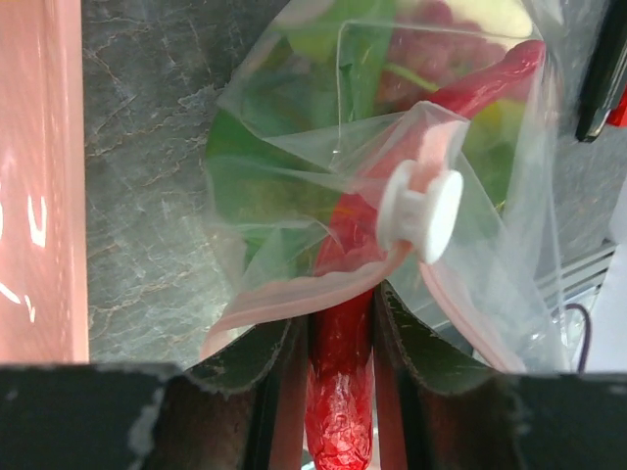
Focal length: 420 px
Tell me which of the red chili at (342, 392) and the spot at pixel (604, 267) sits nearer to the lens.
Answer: the red chili at (342, 392)
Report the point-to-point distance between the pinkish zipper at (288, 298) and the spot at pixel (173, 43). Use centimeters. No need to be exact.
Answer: 16 cm
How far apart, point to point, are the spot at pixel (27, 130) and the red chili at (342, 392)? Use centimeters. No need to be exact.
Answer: 18 cm
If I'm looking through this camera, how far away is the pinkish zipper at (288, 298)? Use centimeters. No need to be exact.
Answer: 12 cm
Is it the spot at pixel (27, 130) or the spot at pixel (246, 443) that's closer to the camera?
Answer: the spot at pixel (246, 443)
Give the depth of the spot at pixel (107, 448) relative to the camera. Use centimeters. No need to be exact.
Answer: 3 cm
